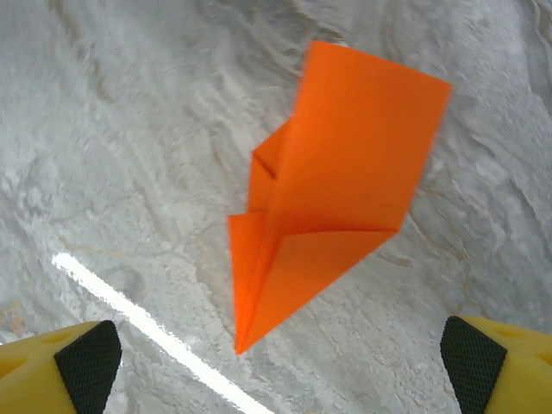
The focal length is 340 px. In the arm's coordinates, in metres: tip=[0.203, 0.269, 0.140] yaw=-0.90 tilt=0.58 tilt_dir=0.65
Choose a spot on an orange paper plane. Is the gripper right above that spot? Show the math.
Orange paper plane: at (336, 172)
Where the gripper would land: (277, 291)
Gap right in the picture ≈ 0.035 m
Gap up in the picture ≈ 0.069 m
Picture right, in the arm's axes = (cos(yaw), sin(yaw)) = (cos(-0.90), sin(-0.90)) = (0.622, -0.783)
Picture up, in the arm's axes = (-sin(yaw), cos(yaw)) = (0.783, 0.622)
Move = gap right * picture right + gap up * picture up = 0.035 * (0.622, -0.783) + 0.069 * (0.783, 0.622) = (0.076, 0.016) m
Target = tip + move = (0.203, 0.269) + (0.076, 0.016) = (0.279, 0.285) m
Distance to move = sqrt(0.076^2 + 0.016^2) = 0.078 m
Lined up (within 0.02 m)? 0.078 >= 0.02, so no
